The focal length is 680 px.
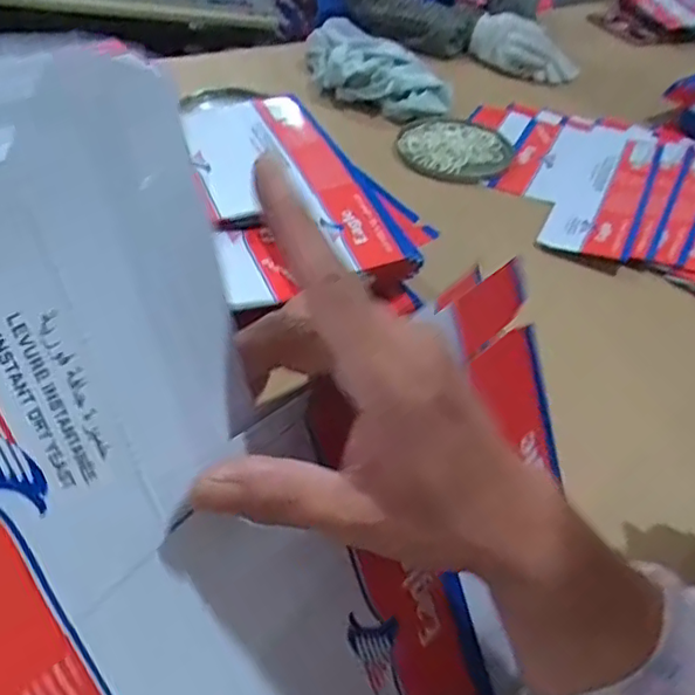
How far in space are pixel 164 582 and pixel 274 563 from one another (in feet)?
0.221

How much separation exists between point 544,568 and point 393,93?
912mm

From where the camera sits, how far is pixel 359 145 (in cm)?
102.6

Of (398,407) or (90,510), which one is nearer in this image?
(90,510)

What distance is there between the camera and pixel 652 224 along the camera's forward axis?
2.935 ft

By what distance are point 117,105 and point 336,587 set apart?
0.195m

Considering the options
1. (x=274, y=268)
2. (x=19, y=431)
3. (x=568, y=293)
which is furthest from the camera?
(x=568, y=293)

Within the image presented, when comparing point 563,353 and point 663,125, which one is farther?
point 663,125

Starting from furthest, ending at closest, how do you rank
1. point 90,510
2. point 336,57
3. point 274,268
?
1. point 336,57
2. point 274,268
3. point 90,510

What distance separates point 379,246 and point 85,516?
502 millimetres

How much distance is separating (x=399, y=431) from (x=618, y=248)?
0.707 meters

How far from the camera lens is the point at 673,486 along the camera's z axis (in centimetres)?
79.3

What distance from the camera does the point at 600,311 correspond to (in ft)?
2.688

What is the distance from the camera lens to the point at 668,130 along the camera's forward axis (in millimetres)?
1064

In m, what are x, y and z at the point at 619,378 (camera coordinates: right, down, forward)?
(0.317, 0.036, 0.790)

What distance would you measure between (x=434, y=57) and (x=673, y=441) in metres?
0.838

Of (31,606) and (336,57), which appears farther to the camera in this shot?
(336,57)

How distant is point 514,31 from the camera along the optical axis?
1.214 meters

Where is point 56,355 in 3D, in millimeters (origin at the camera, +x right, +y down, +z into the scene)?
(-70, 2, 163)

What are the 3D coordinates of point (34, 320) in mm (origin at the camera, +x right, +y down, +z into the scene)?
(-72, -6, 157)

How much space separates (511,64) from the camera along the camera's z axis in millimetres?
1209

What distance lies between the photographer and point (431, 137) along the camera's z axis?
3.229ft

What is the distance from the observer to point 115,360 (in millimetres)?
176
